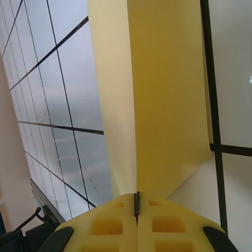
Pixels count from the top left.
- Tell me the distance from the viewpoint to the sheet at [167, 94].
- 88 mm.
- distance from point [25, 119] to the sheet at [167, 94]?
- 533 mm.
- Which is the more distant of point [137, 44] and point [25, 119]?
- Point [25, 119].
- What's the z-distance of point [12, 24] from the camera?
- 418 mm.
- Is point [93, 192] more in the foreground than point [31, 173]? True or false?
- True.
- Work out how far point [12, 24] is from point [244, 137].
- 478 mm.
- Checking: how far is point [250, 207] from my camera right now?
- 93 mm.
